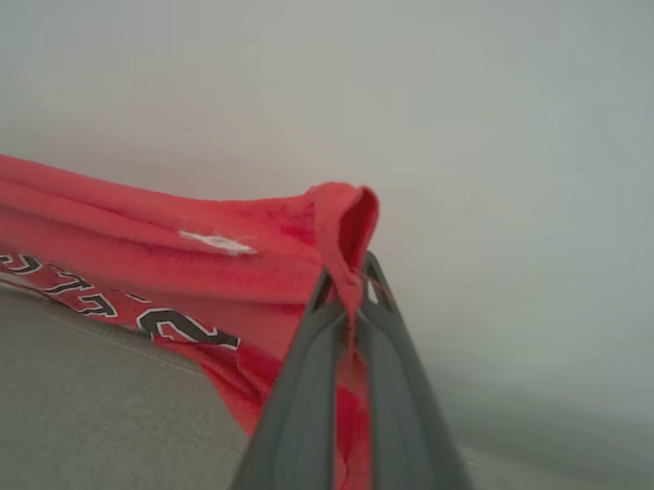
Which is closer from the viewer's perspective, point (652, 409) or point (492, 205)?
point (492, 205)

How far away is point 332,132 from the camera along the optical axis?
9.17 inches

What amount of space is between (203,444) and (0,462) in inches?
4.56

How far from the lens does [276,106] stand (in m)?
0.234

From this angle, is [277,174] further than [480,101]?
Yes

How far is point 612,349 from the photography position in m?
0.266

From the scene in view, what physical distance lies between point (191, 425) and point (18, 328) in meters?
0.189

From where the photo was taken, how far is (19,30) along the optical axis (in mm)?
262

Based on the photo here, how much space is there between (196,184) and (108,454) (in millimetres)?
204

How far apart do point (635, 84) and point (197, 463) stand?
1.106ft

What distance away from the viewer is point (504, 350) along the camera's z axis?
0.303 m

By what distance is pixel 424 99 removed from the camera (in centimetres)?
20.2

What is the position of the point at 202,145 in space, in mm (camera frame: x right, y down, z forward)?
(-99, -80, 272)

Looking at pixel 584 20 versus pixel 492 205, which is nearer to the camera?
pixel 584 20

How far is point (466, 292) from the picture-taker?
0.278 m

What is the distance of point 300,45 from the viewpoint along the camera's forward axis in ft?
0.676

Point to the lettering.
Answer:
[154, 321]

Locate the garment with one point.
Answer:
[116,232]

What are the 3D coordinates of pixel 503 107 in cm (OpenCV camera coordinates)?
(10.5, -8.2, 19.1)
